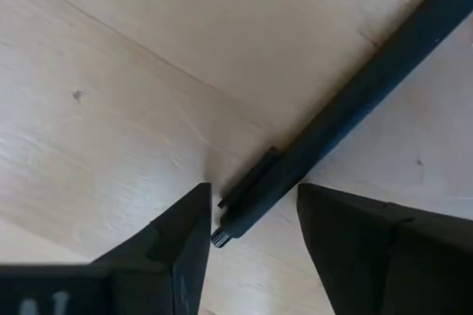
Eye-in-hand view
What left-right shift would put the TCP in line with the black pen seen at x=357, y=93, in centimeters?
About 2.3 centimeters to the right, I think.
